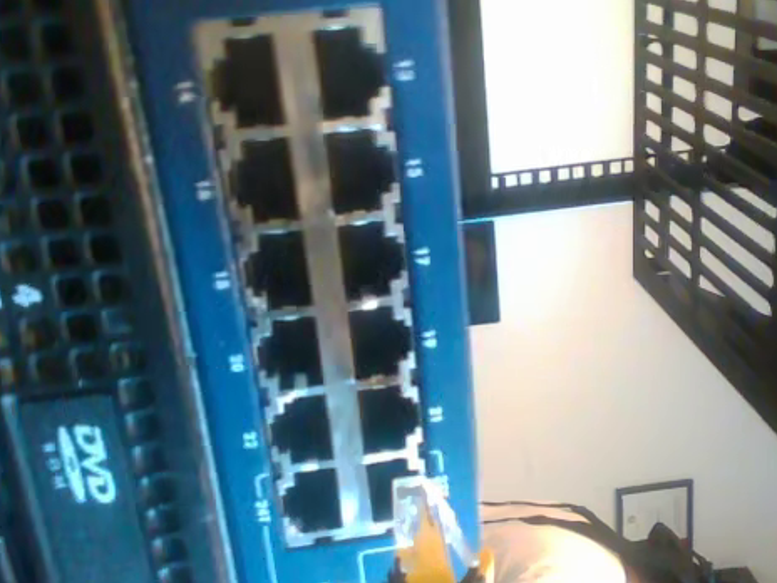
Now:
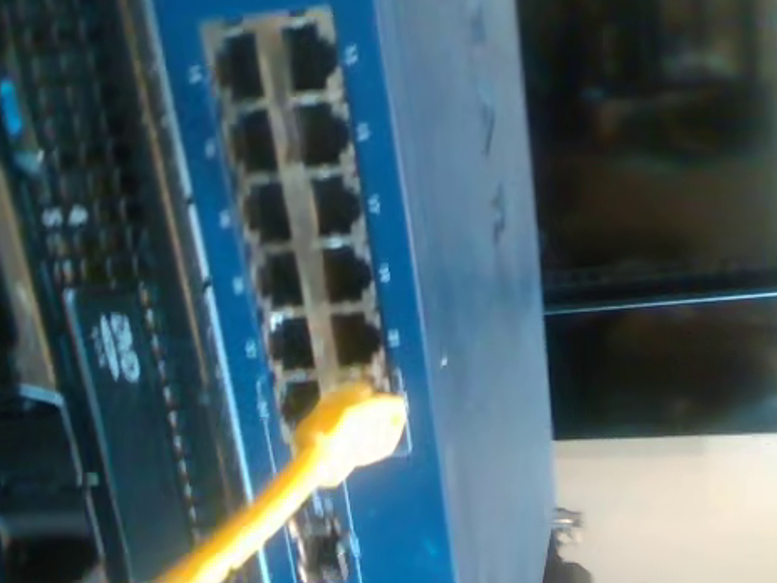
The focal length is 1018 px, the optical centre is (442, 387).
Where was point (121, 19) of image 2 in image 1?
[90, 20]
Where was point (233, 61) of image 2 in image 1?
[236, 72]
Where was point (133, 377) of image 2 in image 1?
[105, 500]
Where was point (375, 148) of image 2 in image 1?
[430, 189]
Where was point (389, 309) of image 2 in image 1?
[429, 380]
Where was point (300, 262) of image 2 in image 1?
[321, 331]
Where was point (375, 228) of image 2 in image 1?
[422, 285]
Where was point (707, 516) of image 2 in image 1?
hidden
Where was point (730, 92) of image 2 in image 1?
out of view
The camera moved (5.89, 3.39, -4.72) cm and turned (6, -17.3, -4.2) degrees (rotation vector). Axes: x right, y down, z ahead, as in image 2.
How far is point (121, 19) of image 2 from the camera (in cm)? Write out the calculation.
In image 1: (90, 20)
Lens distortion: small
Corrected for the turn = (90, 20) rotated by (-6, 17.3, 4.2) degrees = (437, 140)
Shift in x = 437 - 121 = 316 px
Pixels from centre = 437 - 442 = -5 px
Depth = (focal length × move right - pixels from centre × move ahead) / shift = (1018 × 5.89 - (-5) × (-4.72)) / 316 = (5996.02 - 23.6) / 316 = 5972.42 / 316 = 18.9 cm
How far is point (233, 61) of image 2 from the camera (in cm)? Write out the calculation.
In image 1: (236, 72)
Lens distortion: small
Corrected for the turn = (236, 72) rotated by (-6, 17.3, 4.2) degrees = (567, 187)
Shift in x = 567 - 233 = 334 px
Pixels from centre = 567 - 442 = 125 px
Depth = (focal length × move right - pixels from centre × move ahead) / shift = (1018 × 5.89 - 125 × (-4.72)) / 334 = (5996.02 - (-590)) / 334 = 6586.02 / 334 = 19.7 cm
